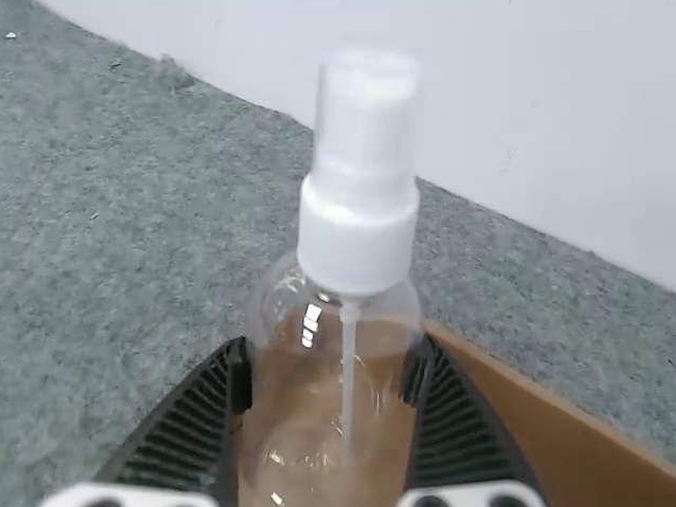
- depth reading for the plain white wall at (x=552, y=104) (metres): 0.268
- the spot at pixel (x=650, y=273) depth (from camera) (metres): 0.293
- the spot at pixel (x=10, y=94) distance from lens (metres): 0.362
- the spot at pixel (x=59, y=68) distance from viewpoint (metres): 0.392
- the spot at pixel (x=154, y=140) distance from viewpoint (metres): 0.342
